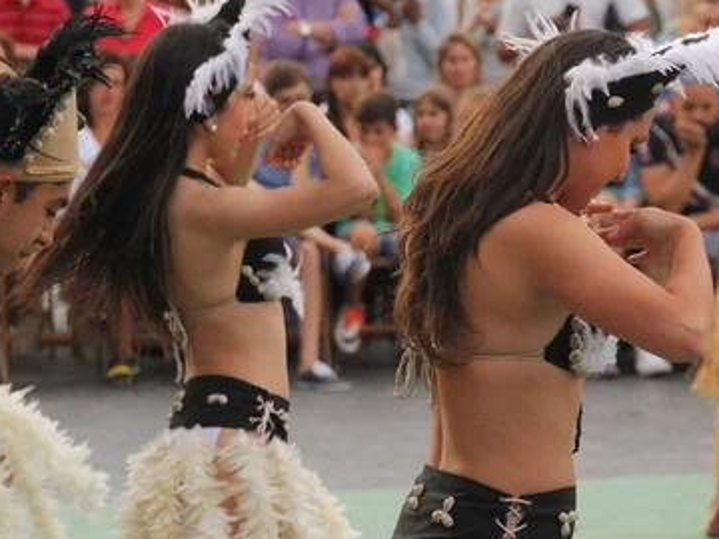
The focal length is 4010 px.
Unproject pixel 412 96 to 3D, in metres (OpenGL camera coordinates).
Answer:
(0.30, 0.98, -22.72)

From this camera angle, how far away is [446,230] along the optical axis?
6.38m

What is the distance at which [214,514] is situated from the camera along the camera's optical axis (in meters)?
8.35

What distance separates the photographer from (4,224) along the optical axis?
255 inches

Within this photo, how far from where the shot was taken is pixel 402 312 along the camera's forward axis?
258 inches

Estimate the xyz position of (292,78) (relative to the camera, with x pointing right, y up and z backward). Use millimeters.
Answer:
(-261, 745, -15657)

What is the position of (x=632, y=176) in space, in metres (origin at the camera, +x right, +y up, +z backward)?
(1.40, 0.48, -20.55)

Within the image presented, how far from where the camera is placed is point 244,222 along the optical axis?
8.23m

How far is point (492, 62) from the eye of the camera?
23.1m

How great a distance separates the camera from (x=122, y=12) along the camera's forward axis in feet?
65.7

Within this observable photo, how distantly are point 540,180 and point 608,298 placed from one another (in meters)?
0.33

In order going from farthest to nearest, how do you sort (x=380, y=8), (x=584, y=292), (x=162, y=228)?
1. (x=380, y=8)
2. (x=162, y=228)
3. (x=584, y=292)

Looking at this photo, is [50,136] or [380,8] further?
[380,8]

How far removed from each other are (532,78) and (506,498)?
678mm

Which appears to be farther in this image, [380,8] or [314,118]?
[380,8]

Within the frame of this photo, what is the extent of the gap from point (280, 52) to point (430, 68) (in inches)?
81.5

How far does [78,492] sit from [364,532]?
3.35m

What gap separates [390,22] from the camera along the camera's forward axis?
22943 millimetres

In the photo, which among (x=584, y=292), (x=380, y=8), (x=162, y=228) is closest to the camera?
(x=584, y=292)

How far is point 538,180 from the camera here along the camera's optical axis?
6.34m

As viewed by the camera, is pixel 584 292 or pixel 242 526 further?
pixel 242 526

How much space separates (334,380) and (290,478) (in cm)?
1116

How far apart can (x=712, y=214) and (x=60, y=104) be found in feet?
42.9
